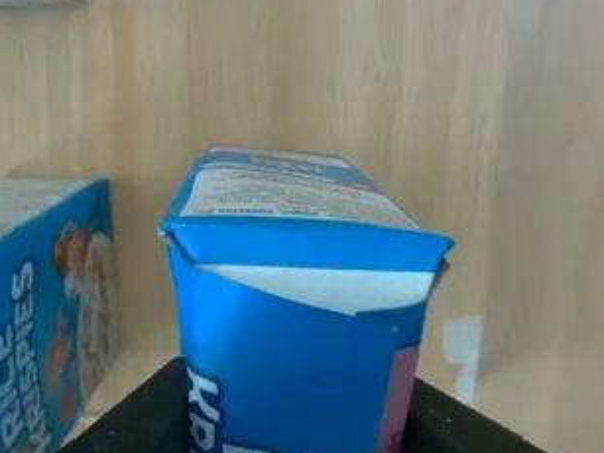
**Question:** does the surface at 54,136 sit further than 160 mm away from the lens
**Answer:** Yes.

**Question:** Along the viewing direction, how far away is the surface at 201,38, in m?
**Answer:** 0.221

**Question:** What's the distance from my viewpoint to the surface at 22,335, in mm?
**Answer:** 157

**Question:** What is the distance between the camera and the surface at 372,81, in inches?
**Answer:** 8.9

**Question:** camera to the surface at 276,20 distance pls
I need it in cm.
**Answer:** 22.1

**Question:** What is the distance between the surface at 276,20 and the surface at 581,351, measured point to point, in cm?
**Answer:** 19.9

